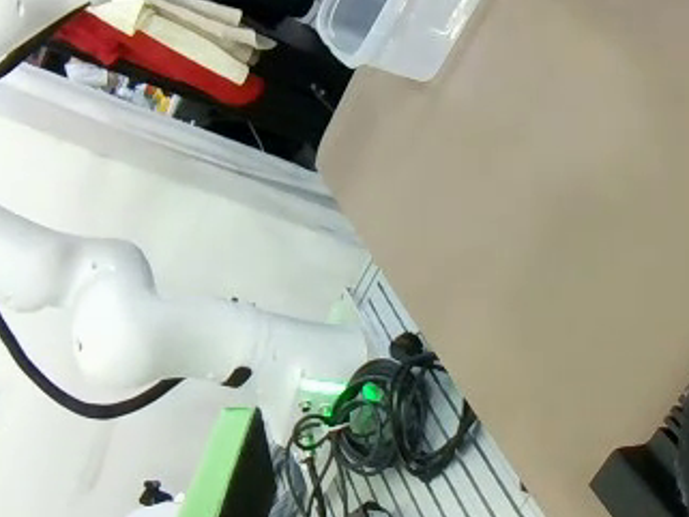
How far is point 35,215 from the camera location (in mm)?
1968

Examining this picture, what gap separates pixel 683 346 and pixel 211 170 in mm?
1875

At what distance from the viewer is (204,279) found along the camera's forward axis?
2.180 metres

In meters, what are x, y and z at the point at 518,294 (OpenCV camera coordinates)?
(0.139, 0.030, 0.612)

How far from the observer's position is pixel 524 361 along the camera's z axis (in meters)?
0.582

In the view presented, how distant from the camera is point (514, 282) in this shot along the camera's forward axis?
62.0 centimetres

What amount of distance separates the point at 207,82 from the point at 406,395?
139.7cm

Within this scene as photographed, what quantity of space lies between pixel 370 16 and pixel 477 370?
0.490m

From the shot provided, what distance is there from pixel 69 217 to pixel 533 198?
163.5 cm

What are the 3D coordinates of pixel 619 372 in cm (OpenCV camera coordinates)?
(18.0, 7.8, 49.0)

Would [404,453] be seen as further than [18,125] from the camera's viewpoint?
No

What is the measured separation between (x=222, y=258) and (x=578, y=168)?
167.4cm

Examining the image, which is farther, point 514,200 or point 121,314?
point 121,314

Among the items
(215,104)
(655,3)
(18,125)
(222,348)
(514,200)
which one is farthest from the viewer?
(215,104)

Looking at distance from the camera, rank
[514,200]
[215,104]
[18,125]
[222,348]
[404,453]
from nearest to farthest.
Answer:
[514,200] → [404,453] → [222,348] → [18,125] → [215,104]

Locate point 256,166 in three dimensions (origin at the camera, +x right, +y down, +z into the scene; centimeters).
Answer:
(-27.2, -27.8, 236.0)

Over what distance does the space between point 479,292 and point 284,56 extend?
1.700 m

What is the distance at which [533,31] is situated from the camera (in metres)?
0.696

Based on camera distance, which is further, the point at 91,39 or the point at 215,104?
the point at 215,104

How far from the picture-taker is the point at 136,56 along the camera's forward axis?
2.027 meters

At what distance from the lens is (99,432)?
2.349m

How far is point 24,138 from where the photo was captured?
187.2 centimetres

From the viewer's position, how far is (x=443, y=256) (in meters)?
0.729
